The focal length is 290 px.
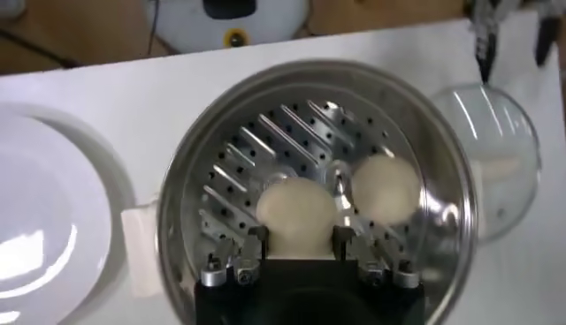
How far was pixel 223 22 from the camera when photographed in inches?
36.89

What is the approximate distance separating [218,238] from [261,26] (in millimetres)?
837

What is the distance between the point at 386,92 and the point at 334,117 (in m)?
0.064

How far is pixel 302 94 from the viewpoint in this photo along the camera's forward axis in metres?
0.321

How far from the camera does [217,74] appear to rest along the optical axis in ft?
1.483

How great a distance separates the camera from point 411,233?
1.156ft

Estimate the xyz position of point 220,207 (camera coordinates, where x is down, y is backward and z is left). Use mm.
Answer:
(44, -314, 70)

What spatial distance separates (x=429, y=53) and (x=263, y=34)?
1.991ft

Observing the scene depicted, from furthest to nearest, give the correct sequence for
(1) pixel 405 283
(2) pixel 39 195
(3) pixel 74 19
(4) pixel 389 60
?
(3) pixel 74 19, (4) pixel 389 60, (2) pixel 39 195, (1) pixel 405 283

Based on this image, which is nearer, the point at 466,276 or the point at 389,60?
the point at 466,276

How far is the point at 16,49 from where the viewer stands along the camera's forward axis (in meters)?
1.135

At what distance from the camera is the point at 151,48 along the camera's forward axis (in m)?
1.168

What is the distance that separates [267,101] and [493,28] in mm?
272

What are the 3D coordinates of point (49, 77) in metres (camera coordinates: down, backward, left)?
(-0.127, -0.415, 0.337)

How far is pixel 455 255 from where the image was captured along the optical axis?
294 mm

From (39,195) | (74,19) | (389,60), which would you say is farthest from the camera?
(74,19)

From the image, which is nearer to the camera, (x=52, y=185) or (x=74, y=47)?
(x=52, y=185)

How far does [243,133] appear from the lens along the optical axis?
0.313m

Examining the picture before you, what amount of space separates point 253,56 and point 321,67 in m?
0.238

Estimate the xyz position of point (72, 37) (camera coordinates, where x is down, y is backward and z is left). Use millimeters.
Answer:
(-499, -1128, 832)

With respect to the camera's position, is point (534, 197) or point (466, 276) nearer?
point (466, 276)

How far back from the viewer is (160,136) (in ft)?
1.447

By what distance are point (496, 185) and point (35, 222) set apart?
747 millimetres
